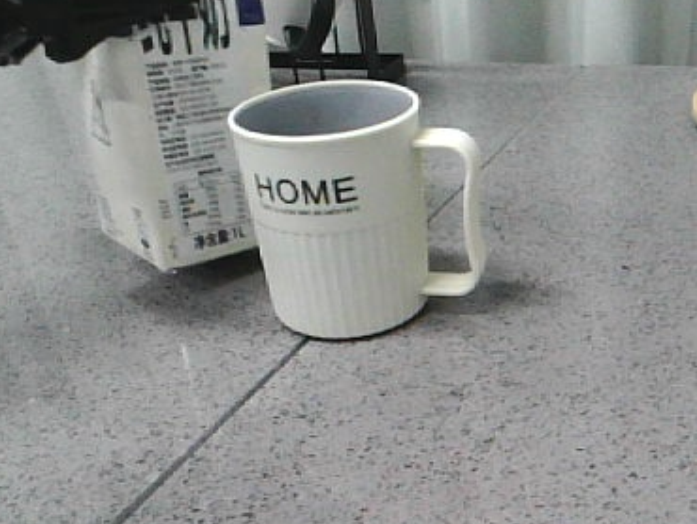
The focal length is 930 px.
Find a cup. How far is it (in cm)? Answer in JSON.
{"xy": [328, 149], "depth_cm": 36.8}
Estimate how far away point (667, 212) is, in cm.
51.9
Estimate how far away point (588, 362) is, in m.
0.396
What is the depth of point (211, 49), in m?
0.418
